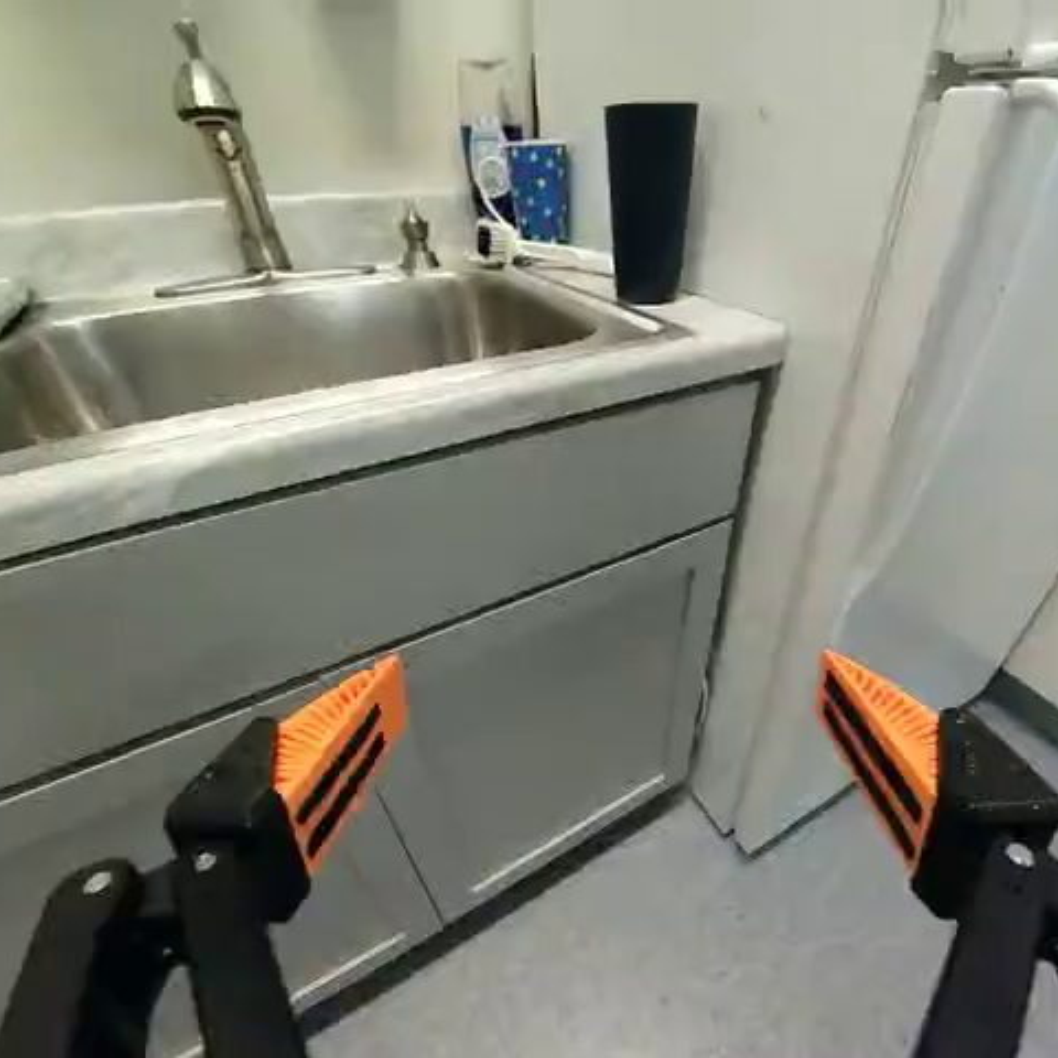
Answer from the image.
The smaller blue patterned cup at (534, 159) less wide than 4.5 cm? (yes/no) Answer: No.
